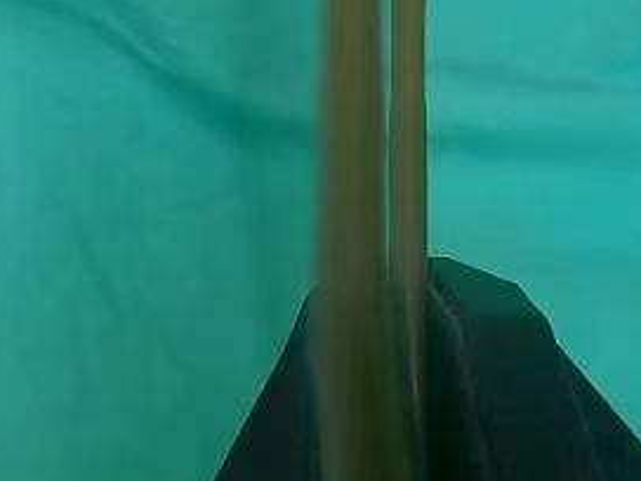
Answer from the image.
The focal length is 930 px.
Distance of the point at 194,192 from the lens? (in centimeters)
Roughly 15.8 cm.

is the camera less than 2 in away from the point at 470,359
no

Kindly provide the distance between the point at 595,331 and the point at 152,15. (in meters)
I'd say 0.090 m.

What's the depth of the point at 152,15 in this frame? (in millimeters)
Roughly 157 mm from the viewpoint.

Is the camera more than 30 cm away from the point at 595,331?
no

